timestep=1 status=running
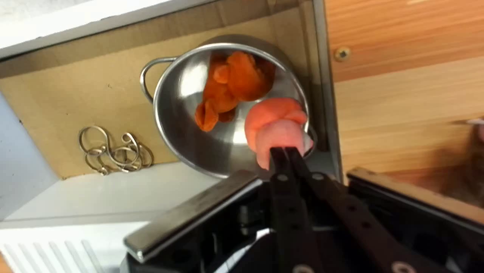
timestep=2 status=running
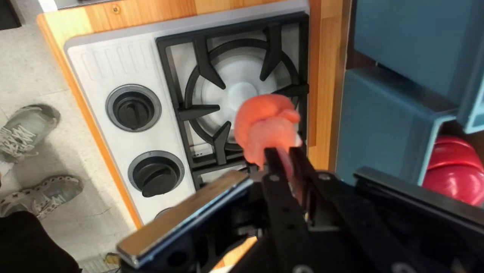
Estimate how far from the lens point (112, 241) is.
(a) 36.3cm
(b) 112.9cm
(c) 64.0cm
b
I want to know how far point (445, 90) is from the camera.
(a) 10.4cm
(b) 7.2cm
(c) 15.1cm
c
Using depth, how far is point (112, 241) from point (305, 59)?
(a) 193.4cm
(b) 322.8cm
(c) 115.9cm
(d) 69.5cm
c
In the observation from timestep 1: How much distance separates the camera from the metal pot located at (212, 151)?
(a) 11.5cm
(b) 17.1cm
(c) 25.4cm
c
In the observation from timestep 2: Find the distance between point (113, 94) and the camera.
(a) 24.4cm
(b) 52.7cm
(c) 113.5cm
a
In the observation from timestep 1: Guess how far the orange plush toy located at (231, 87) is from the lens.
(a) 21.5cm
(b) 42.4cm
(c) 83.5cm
a
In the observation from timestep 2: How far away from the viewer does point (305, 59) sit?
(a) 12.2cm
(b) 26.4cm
b
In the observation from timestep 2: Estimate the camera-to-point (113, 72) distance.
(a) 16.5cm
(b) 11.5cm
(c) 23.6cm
c
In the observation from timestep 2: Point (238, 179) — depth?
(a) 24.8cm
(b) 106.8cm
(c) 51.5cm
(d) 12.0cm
d
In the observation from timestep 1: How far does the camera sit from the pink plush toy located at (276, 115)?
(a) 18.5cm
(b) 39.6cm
a
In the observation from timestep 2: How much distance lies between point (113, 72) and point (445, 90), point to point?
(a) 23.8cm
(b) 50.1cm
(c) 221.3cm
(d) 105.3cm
a
